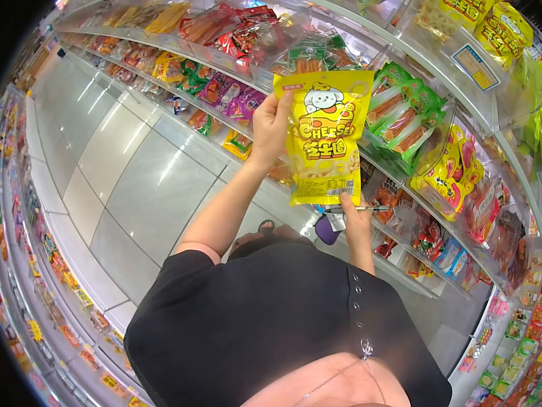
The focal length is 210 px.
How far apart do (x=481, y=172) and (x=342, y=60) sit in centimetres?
55.7

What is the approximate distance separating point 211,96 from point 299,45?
1.320ft

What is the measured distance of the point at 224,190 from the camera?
329 mm

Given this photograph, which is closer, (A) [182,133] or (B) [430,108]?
(B) [430,108]

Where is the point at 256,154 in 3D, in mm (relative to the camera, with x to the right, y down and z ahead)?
(-23, -75, 313)

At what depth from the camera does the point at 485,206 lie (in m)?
0.40

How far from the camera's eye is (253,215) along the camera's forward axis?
1339mm

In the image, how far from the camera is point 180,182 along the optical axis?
4.694ft

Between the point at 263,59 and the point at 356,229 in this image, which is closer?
the point at 356,229

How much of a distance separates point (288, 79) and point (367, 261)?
1.197ft

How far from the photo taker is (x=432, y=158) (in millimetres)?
413

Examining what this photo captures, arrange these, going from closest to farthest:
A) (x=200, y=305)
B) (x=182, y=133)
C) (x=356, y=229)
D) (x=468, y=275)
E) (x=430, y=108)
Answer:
(x=200, y=305) → (x=356, y=229) → (x=430, y=108) → (x=468, y=275) → (x=182, y=133)

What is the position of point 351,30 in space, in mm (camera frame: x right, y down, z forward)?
(263, -629, 515)

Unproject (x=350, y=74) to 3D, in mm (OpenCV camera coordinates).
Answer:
(105, -183, 235)

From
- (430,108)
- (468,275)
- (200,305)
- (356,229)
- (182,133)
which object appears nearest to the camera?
(200,305)

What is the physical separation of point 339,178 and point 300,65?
33.0cm

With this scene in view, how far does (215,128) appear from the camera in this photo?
1.00 metres

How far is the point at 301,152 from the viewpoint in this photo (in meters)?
0.33

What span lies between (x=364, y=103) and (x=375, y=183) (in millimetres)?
560

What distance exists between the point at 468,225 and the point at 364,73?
569 millimetres

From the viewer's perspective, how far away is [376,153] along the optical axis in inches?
17.60

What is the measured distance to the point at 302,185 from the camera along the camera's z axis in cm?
36.7

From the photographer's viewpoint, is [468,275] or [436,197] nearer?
[436,197]
